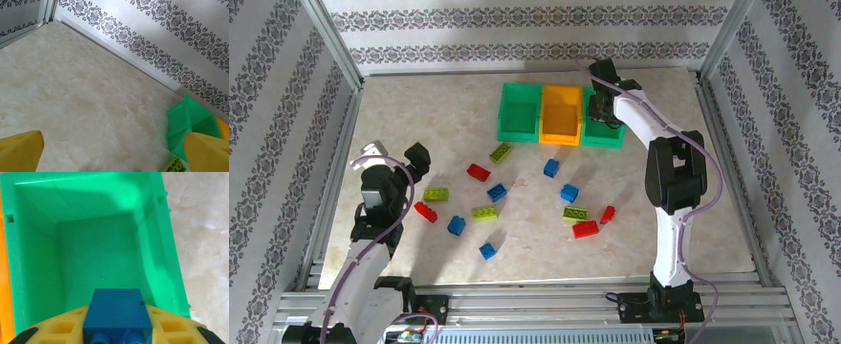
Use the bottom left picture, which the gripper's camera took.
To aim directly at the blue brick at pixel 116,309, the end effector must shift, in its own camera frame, up.
